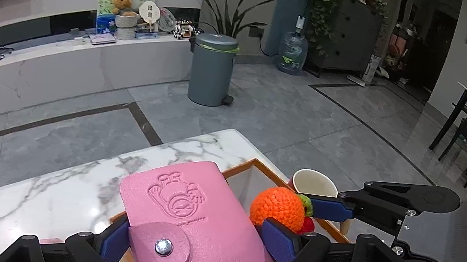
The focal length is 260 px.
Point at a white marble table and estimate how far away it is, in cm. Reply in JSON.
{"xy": [26, 199], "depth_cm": 35.9}
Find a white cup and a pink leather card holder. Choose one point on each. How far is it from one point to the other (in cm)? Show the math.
White cup: at (315, 183), depth: about 38.6 cm
Pink leather card holder: at (196, 223), depth: about 13.2 cm
Offset across the image: about 18.7 cm
Depth offset = 38.6 - 13.2 = 25.4 cm
Straight-line distance = sqrt(offset across the image^2 + depth offset^2) = sqrt(18.7^2 + 25.4^2) = 31.5 cm
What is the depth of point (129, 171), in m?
0.447
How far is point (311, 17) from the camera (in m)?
1.981
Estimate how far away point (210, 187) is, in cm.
14.9
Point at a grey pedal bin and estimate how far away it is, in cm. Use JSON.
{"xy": [213, 67], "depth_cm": 133.1}
